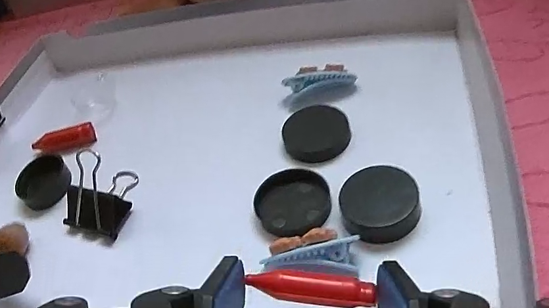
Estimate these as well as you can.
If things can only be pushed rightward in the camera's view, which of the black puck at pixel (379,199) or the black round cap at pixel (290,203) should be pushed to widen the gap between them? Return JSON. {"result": "the black puck"}
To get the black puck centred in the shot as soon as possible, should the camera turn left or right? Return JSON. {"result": "right"}
